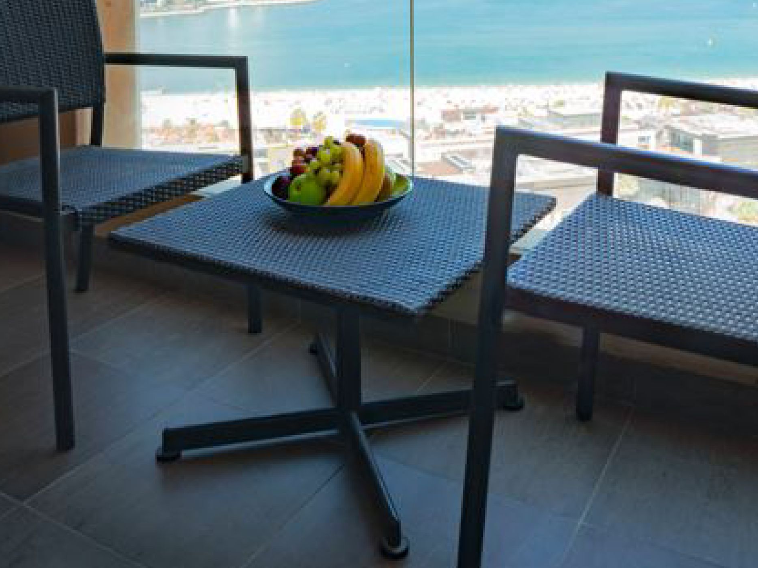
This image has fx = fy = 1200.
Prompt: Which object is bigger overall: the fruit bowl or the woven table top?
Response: woven table top

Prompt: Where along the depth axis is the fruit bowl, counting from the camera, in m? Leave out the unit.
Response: 1.86

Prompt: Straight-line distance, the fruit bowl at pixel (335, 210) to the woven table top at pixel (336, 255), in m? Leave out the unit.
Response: 0.13

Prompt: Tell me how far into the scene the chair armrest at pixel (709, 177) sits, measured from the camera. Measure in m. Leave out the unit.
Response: 1.42

